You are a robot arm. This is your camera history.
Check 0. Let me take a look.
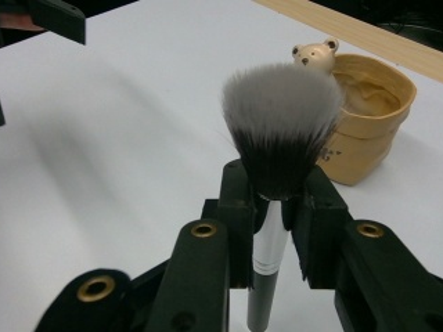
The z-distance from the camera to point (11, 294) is 8.4 in.
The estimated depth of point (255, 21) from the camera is 17.3 in.
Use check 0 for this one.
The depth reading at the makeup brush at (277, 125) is 2.9 in.
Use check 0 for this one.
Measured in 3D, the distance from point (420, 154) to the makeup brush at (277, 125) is 9.5 in.
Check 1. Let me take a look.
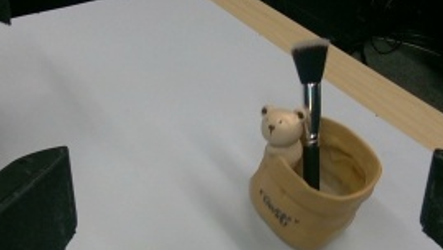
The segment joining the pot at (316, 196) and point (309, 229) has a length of 1.5 in.
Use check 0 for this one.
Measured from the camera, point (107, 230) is 9.4 in away.
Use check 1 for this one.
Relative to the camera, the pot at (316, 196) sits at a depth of 8.7 in.
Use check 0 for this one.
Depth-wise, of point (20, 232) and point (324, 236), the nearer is point (324, 236).
